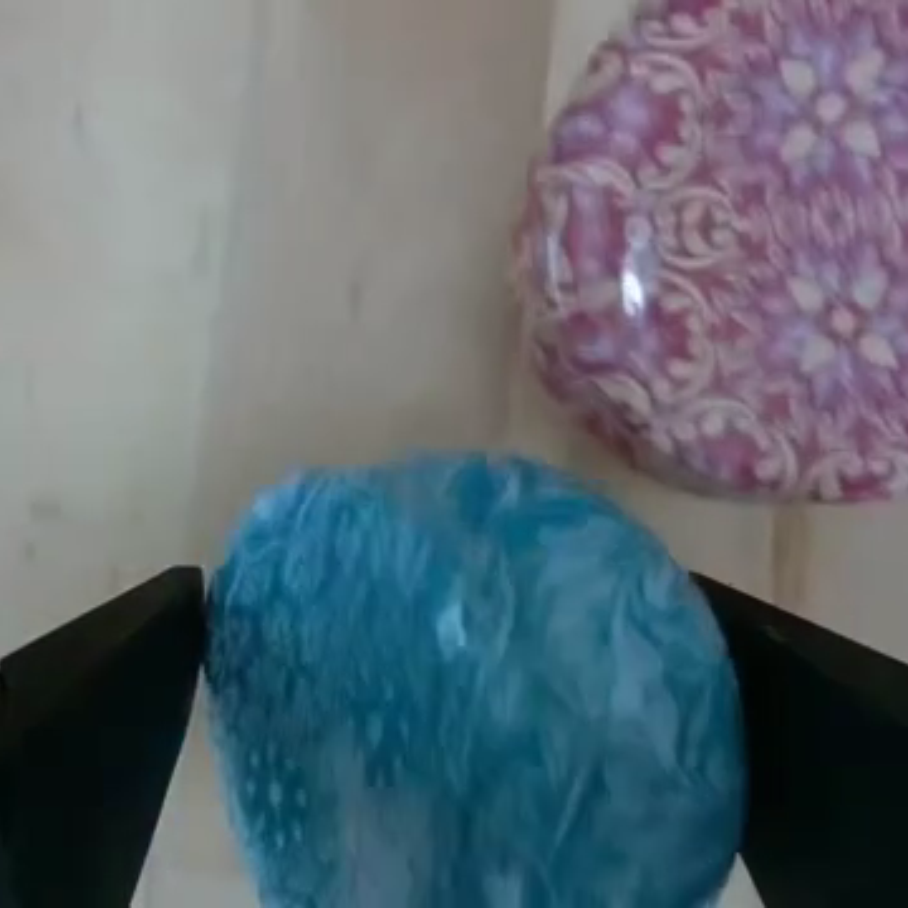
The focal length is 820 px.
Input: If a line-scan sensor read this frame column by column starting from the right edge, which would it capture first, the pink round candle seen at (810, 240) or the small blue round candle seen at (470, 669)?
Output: The pink round candle.
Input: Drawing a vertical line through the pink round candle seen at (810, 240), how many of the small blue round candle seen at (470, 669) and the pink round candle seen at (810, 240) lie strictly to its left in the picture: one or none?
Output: One.
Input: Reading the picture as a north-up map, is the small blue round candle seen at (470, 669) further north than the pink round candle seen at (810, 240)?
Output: No.
